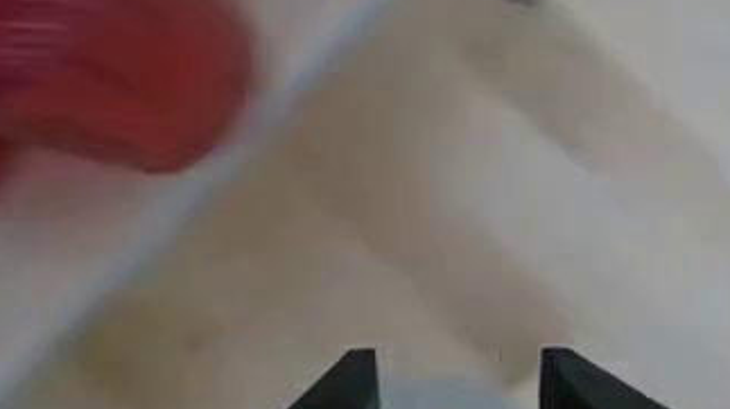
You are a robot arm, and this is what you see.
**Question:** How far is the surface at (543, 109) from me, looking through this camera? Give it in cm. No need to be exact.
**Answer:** 34 centimetres

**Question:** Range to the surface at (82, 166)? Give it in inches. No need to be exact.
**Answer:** 9 inches

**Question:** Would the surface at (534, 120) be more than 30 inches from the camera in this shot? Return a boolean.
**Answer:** false

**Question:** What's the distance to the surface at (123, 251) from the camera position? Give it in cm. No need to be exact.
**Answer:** 21 centimetres

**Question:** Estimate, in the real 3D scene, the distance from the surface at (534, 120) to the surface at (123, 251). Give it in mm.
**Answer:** 200 millimetres

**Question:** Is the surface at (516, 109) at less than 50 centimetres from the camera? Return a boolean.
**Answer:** true

